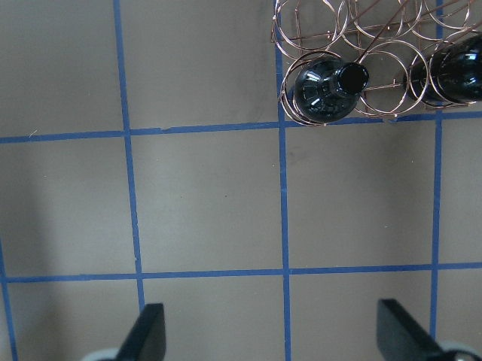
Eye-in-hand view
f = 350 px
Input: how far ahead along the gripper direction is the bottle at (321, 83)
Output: 212 mm
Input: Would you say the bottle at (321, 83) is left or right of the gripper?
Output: right
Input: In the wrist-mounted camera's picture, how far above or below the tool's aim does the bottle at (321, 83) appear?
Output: up 140 mm
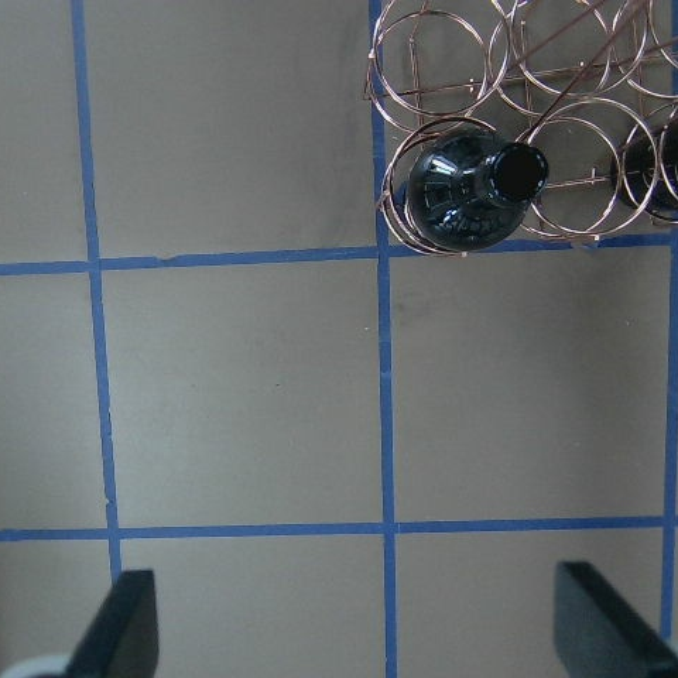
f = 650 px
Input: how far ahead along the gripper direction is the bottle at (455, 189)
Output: 216 mm
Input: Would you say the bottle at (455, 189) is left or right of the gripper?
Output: right
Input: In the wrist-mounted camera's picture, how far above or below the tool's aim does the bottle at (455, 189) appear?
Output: up 122 mm
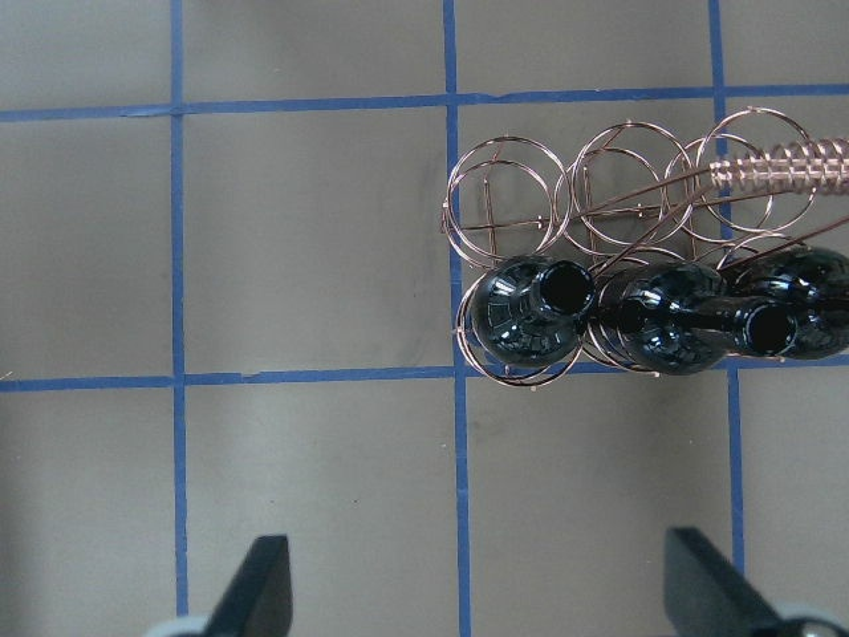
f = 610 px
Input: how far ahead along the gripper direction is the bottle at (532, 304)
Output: 139 mm
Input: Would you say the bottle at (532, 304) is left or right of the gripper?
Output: right
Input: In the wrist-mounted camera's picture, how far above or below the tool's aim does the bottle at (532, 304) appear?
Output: up 53 mm
